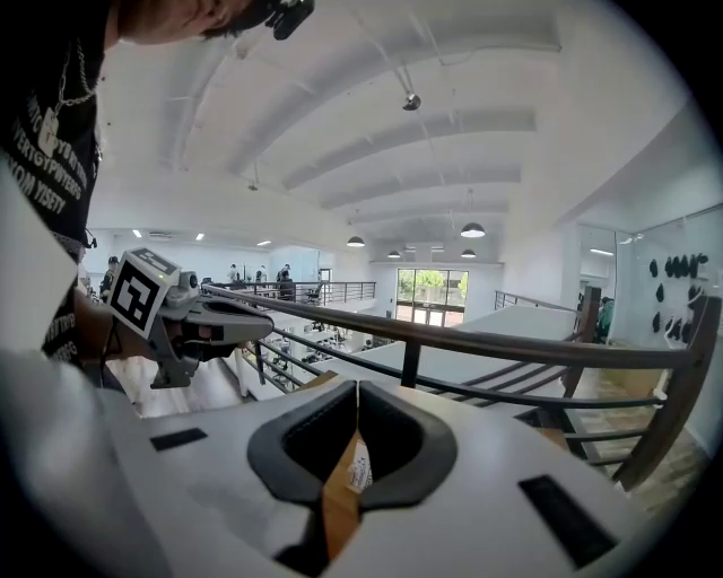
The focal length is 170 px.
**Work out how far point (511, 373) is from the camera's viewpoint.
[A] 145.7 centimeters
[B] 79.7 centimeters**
A

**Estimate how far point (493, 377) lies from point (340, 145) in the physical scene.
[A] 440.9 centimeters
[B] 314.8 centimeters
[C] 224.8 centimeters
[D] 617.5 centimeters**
A

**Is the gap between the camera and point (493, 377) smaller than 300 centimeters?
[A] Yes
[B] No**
A

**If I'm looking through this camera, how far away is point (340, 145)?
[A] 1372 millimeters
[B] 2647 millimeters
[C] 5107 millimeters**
B

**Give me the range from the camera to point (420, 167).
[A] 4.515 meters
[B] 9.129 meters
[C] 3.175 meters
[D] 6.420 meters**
C

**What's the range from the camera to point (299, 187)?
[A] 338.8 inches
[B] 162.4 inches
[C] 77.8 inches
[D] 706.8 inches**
B

